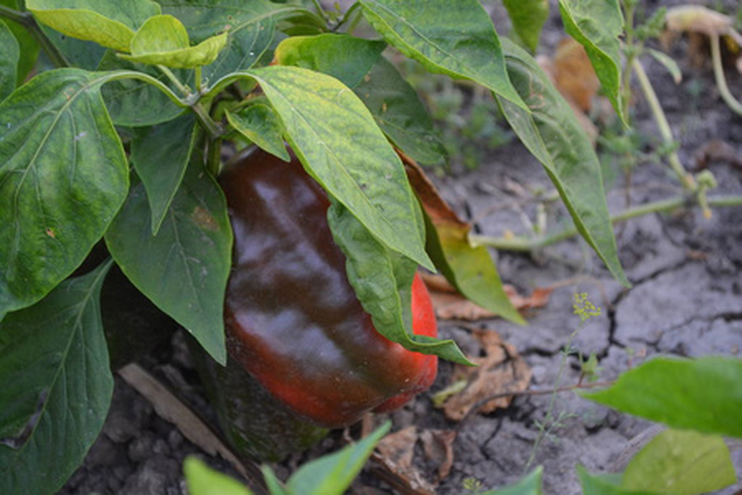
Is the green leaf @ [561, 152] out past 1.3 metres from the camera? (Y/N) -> N
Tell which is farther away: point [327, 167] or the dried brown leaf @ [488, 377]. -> dried brown leaf @ [488, 377]
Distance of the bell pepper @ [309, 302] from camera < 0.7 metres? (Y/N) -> Y
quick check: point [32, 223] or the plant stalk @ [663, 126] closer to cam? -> point [32, 223]
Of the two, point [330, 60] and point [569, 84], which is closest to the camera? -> point [330, 60]
